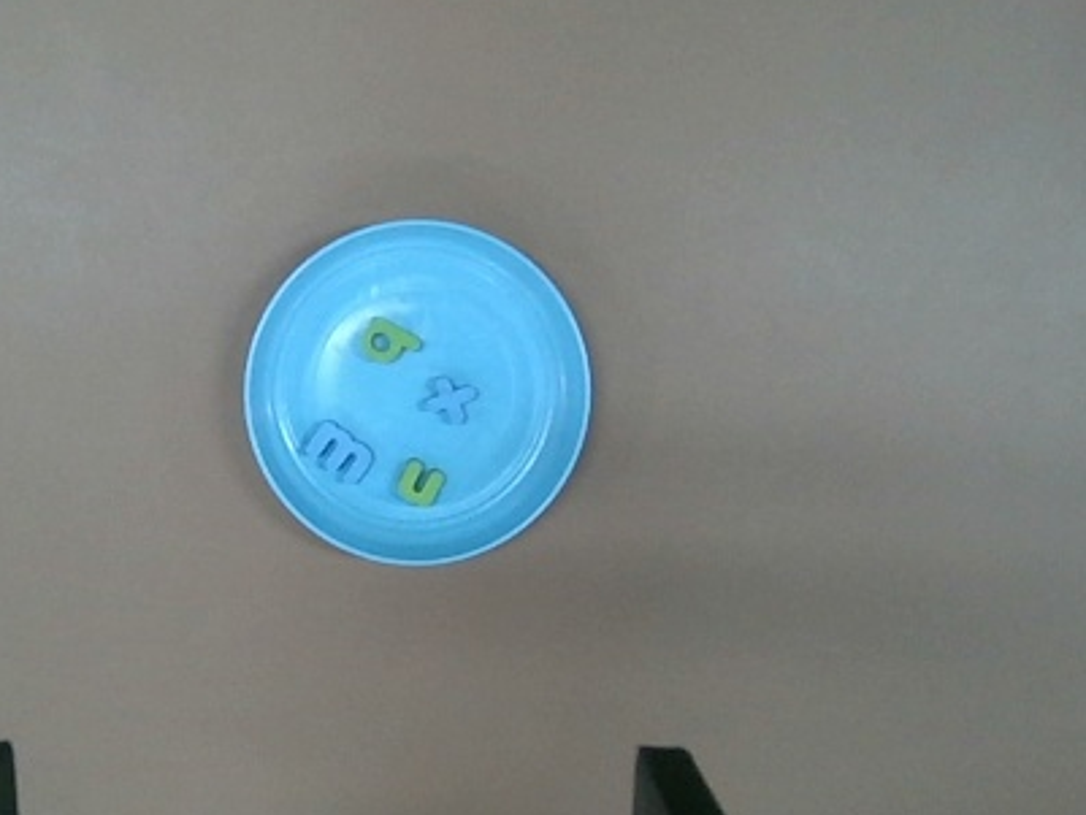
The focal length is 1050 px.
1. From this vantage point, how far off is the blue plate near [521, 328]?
620 mm
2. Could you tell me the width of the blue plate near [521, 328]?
200 mm
